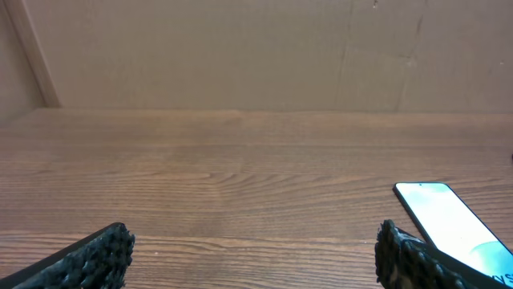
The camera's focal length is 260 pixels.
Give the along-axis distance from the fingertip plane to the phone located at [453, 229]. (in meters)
0.153 meters
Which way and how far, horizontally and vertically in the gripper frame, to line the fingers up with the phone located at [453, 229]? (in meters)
right 0.225 meters / down 0.146 meters
